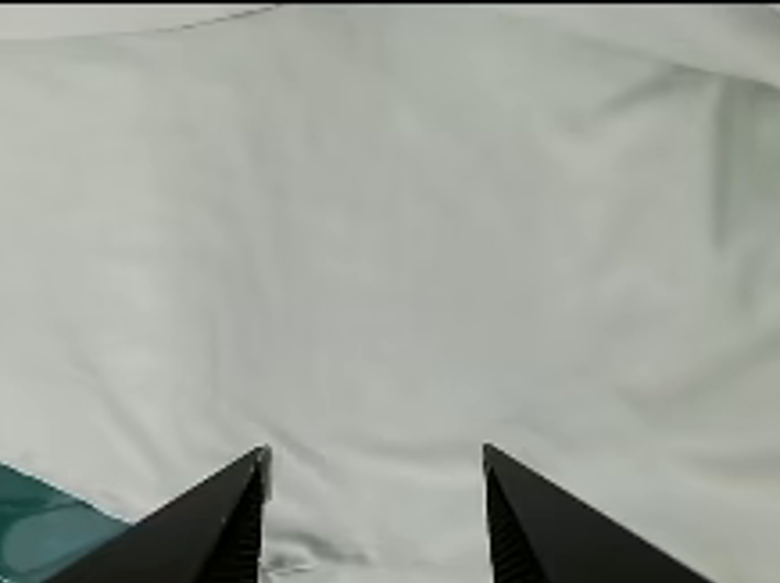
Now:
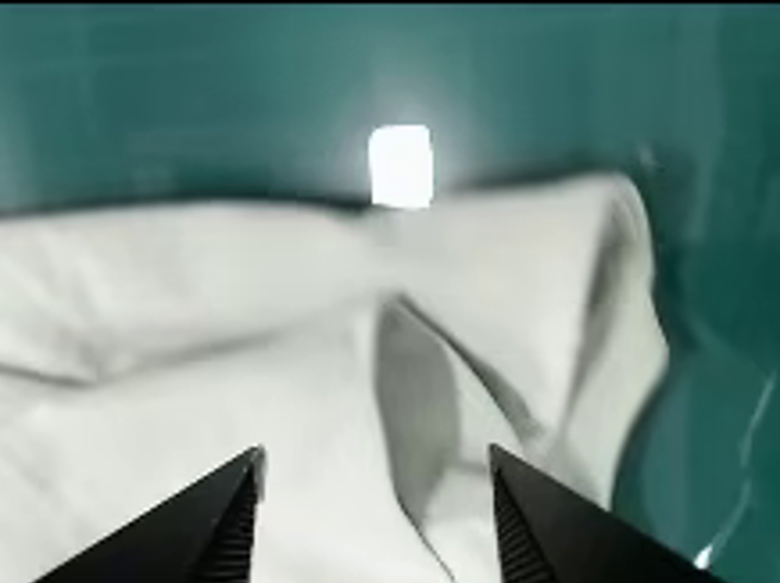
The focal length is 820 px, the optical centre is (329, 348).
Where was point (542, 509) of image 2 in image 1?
on the gripper
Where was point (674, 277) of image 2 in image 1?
out of view
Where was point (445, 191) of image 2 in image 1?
out of view
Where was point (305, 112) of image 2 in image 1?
out of view
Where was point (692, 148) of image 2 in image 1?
out of view
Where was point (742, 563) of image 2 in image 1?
out of view
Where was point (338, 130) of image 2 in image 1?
out of view
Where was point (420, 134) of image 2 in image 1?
out of view
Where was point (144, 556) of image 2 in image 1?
on the gripper
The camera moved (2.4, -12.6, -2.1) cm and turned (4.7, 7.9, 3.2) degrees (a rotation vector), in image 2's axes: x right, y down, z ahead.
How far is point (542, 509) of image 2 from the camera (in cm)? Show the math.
Same point in image 1: it moves with the camera, so can't triangulate
Depth ≈ 14.5 cm
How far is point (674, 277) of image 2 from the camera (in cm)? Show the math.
Same point in image 1: out of view, so can't triangulate
Depth ≈ 26.2 cm
